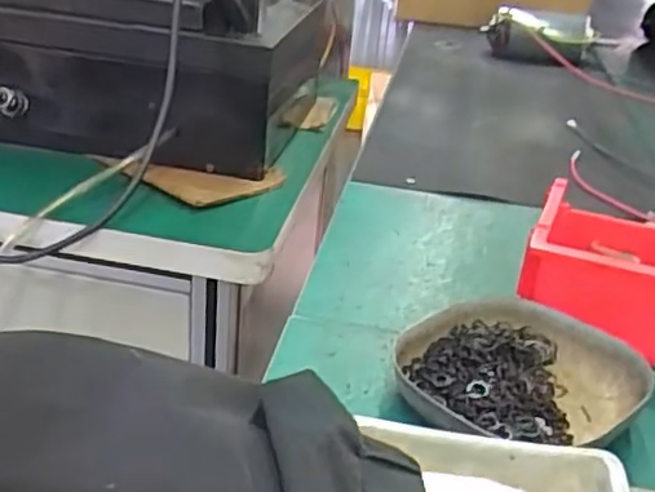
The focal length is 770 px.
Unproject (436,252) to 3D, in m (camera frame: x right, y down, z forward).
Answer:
(0.094, 0.006, 0.669)

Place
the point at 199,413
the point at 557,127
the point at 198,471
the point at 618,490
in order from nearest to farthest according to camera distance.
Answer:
1. the point at 198,471
2. the point at 199,413
3. the point at 618,490
4. the point at 557,127

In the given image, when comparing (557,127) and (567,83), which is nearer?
(557,127)

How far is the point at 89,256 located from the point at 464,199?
0.362 metres

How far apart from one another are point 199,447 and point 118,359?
2.98 inches

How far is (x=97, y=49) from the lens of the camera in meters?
0.706

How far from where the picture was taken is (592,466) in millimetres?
377

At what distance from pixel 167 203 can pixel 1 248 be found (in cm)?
14.6

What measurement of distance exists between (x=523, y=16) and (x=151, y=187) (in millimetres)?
786

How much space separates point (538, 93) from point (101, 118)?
25.29 inches

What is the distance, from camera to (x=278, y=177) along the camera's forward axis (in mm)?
728

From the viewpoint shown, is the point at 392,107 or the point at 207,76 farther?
the point at 392,107

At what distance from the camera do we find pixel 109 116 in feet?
2.392

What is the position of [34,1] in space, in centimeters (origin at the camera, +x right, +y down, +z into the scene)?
(-27.1, -22.6, 71.5)

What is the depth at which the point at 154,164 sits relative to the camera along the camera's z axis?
2.423 ft

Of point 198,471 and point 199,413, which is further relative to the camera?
point 199,413

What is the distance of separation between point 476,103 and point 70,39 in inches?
21.99

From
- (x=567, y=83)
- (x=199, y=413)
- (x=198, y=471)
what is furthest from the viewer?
(x=567, y=83)

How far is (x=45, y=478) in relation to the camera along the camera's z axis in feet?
0.811

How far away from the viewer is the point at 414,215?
0.728 metres

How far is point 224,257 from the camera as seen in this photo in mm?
613

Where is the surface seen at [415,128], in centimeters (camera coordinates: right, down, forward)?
(11.1, -14.8, 97.5)

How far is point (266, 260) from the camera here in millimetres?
622
